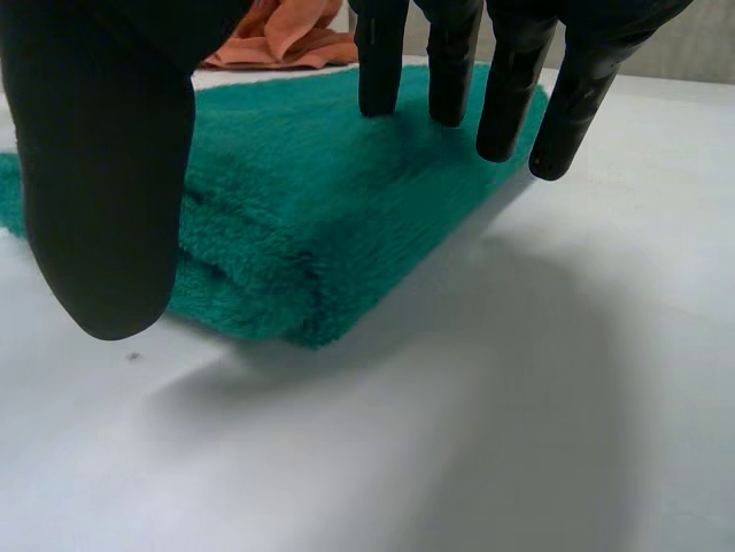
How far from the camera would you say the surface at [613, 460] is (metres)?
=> Approximately 0.100 metres.
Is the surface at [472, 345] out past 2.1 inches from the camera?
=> Yes.
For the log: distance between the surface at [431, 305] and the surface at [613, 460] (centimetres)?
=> Around 6.8 centimetres, point to point.
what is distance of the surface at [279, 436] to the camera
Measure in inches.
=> I'd estimate 4.2 inches.
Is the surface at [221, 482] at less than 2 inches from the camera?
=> No.
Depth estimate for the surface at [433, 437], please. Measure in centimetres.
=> 10.6 centimetres, roughly.
